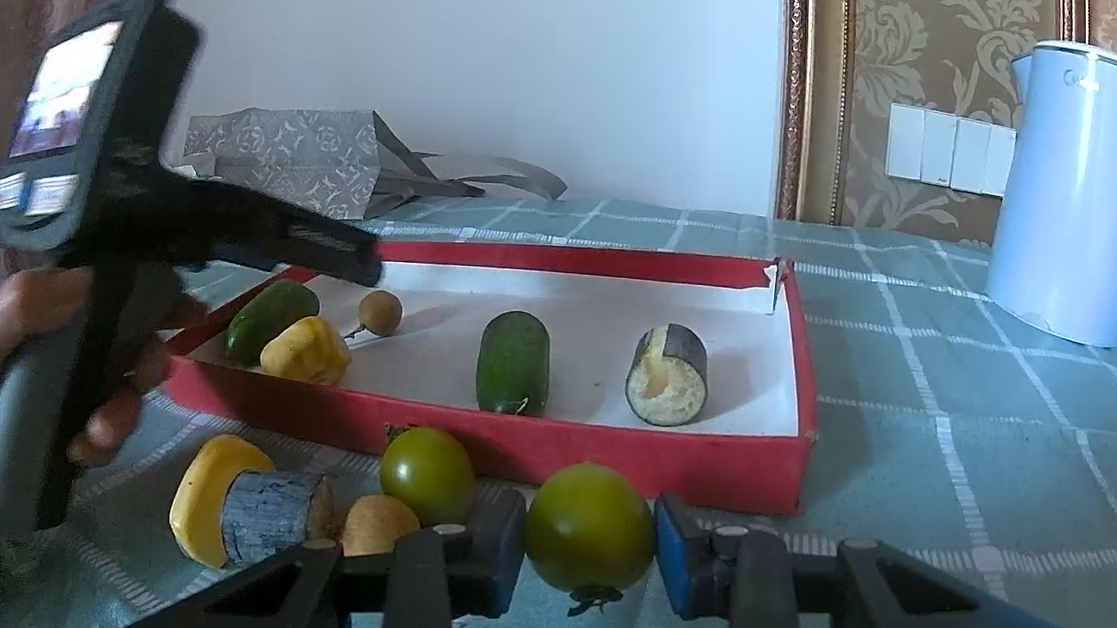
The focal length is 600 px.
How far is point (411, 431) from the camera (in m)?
0.204
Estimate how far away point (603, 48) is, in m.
0.740
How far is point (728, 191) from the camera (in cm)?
78.4
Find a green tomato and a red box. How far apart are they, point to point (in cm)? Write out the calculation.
Green tomato: at (428, 471), depth ≈ 19.4 cm
Red box: at (743, 471), depth ≈ 20.0 cm
Offset across the image ≈ 10.8 cm
Depth offset = 20.0 - 19.4 = 0.6 cm
Total distance = √(offset across the image² + depth offset²) = √(10.8² + 0.6²) = 10.8 cm
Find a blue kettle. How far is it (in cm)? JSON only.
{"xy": [1076, 264], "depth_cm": 34.2}
